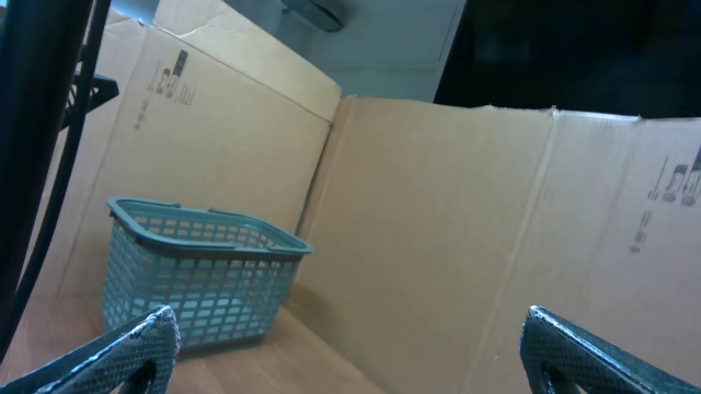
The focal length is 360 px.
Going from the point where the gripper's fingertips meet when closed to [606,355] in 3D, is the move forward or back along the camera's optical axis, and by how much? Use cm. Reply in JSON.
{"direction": "back", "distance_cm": 2.9}

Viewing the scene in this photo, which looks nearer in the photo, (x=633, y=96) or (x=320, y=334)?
(x=320, y=334)

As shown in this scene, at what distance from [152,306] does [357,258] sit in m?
0.57

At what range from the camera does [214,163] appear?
104.0 centimetres

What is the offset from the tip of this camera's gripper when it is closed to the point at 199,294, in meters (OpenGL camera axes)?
(-0.299, -0.167, -0.624)

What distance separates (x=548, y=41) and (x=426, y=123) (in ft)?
6.69

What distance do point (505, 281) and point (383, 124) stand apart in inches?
22.86

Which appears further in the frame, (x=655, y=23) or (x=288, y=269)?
(x=655, y=23)

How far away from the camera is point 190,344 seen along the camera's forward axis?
2.442ft

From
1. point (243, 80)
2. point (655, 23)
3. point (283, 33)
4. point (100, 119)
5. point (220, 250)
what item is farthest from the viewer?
point (283, 33)

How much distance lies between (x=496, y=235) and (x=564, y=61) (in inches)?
83.93

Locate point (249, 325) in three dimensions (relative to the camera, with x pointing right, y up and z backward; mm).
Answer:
(-234, -311, -847)

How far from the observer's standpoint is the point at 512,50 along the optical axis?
8.478 feet

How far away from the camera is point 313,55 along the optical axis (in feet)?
13.49

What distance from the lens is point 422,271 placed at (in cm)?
90.5

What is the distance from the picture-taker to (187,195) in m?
1.01

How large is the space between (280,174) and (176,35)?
51.8 centimetres

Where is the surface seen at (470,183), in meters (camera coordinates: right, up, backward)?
(0.297, 0.029, -0.856)

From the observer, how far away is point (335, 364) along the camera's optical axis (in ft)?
3.09

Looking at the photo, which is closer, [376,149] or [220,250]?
[220,250]

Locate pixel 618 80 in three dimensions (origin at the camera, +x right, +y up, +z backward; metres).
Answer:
(1.622, 0.689, -2.105)

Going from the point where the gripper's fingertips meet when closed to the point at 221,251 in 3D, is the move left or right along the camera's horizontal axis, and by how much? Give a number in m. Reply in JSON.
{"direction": "left", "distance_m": 0.247}

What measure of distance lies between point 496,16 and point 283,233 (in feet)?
8.61

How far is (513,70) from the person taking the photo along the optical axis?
2549 millimetres

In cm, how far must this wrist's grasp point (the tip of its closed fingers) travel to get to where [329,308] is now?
107.7

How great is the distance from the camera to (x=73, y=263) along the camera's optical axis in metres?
0.85

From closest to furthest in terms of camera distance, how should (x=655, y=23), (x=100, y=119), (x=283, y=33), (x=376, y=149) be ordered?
(x=100, y=119) → (x=376, y=149) → (x=655, y=23) → (x=283, y=33)
